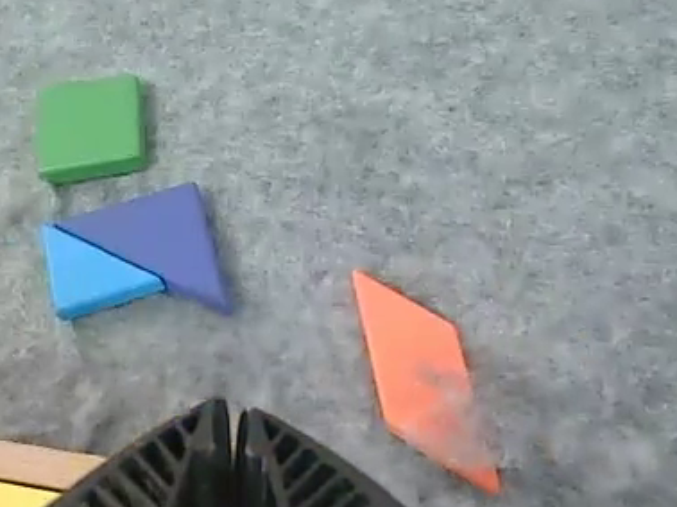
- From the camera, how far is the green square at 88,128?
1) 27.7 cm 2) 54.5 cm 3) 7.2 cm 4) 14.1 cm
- 1) 27.7 cm
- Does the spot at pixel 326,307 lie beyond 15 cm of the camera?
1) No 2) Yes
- 2) Yes
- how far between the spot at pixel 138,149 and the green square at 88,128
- 2.1 cm.
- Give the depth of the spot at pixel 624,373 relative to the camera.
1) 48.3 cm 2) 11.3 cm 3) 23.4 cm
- 3) 23.4 cm
